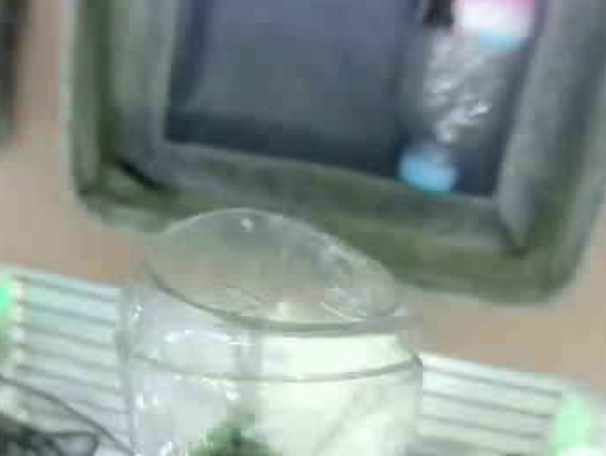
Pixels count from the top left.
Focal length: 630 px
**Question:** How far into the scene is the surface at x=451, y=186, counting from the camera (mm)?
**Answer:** 386

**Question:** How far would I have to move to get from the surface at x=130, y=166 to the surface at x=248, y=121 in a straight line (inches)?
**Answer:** 3.1

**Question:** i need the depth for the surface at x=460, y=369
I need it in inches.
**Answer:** 24.6

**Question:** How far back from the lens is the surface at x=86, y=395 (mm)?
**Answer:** 661

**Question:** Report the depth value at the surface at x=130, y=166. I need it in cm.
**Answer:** 38.2

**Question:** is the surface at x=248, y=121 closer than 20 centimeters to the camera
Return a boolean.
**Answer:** false

